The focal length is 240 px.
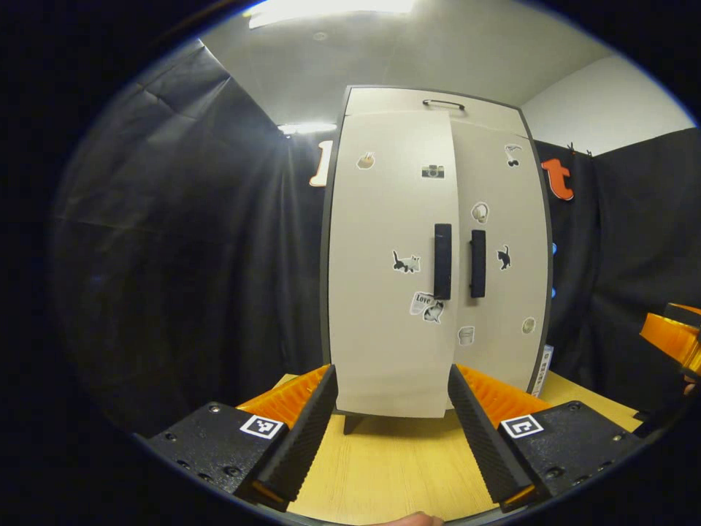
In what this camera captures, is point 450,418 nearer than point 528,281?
No

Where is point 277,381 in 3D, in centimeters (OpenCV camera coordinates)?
(-39.2, 65.2, 97.8)

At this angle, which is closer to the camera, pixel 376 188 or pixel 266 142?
pixel 376 188

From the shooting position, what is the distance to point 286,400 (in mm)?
96

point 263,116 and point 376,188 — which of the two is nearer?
point 376,188

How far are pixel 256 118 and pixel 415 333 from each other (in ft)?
3.711

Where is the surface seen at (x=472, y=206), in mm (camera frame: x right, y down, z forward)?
(252, -139, 431)

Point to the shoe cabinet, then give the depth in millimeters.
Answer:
(430, 255), 413 millimeters

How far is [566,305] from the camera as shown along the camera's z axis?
78.7 cm

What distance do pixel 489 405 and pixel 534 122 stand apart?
7.930ft

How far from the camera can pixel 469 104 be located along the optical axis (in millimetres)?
461

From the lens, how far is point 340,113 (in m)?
0.492

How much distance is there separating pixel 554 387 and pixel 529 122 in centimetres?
232.9

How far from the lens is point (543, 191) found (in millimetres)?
407

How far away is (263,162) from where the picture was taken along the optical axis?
98.2 cm

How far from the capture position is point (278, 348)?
3.407ft

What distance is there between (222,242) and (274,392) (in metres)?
0.807

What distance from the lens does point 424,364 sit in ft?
1.317

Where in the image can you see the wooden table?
[393,467]
